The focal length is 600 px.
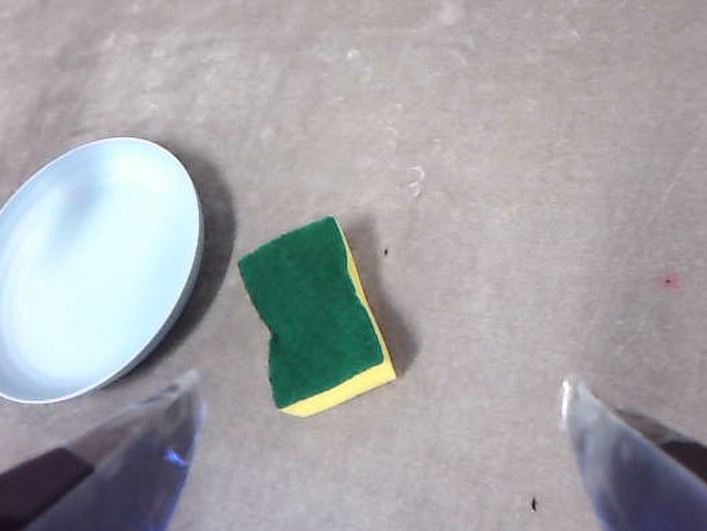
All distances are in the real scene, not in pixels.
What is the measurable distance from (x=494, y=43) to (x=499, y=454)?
0.269 m

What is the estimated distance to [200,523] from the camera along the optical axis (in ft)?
1.150

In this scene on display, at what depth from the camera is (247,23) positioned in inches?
20.01

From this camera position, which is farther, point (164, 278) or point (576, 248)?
point (164, 278)

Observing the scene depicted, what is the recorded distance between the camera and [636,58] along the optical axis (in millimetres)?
363

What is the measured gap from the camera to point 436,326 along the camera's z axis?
1.129 feet

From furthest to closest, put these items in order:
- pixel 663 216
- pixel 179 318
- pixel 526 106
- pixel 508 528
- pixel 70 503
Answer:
pixel 179 318 → pixel 526 106 → pixel 663 216 → pixel 508 528 → pixel 70 503

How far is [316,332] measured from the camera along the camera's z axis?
0.332m

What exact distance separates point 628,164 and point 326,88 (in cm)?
22.1

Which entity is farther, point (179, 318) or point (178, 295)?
point (179, 318)

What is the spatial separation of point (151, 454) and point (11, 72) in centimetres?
61.7

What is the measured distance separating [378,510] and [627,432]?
0.238 m

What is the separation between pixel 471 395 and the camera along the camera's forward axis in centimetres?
32.1

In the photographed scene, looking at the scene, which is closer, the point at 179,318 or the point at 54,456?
the point at 54,456

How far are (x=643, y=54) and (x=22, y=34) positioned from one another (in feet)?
1.904

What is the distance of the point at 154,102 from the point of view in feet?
1.677

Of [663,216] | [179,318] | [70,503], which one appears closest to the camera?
[70,503]

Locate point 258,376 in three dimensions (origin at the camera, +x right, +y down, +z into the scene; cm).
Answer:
(-5.9, 6.9, 37.4)

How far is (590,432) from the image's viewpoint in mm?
116

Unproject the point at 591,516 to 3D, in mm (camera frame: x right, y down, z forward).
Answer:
(113, 119, 278)

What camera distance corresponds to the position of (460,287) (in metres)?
0.348

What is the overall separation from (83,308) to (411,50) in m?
0.297

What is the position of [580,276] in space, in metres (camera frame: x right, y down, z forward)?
(0.125, 0.006, 0.324)
